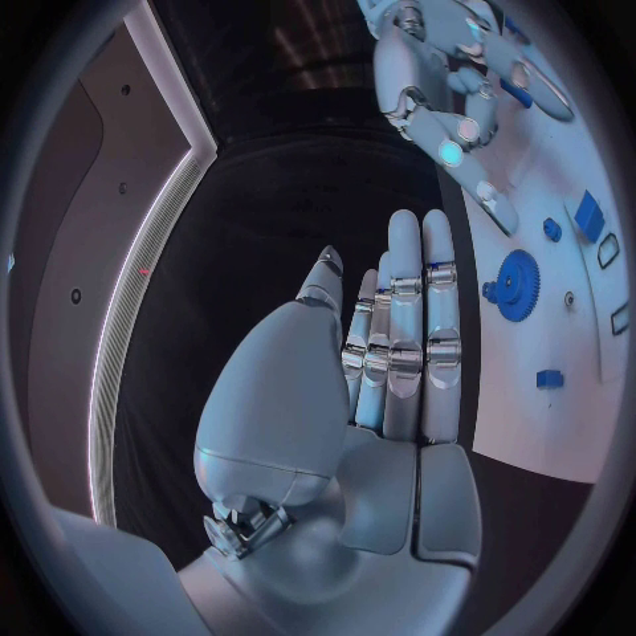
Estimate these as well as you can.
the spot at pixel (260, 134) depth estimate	110.0 centimeters.
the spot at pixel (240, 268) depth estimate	69.1 centimeters.
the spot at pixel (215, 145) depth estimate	116.4 centimeters.
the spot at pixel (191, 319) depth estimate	67.3 centimeters.
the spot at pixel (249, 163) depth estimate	96.6 centimeters.
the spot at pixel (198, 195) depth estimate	102.4 centimeters.
